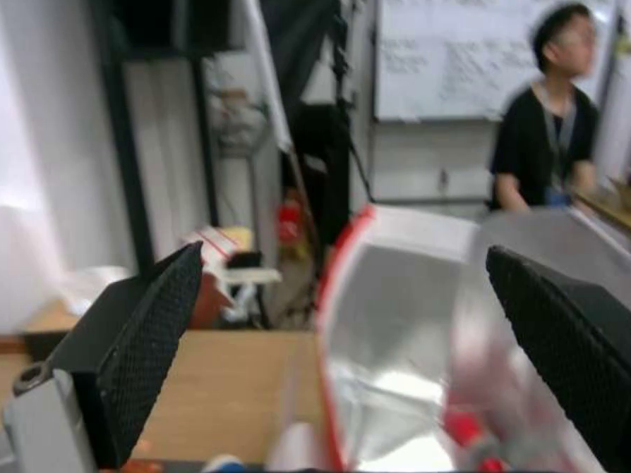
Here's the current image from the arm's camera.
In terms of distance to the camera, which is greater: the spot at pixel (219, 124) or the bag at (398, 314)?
the spot at pixel (219, 124)

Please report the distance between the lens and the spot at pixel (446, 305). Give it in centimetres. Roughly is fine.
about 37 cm

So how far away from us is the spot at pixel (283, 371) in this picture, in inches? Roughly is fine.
about 25 in

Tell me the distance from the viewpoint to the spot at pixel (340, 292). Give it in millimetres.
about 286 mm

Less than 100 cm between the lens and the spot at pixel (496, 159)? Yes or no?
no

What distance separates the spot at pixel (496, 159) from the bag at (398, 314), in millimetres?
about 1564 mm

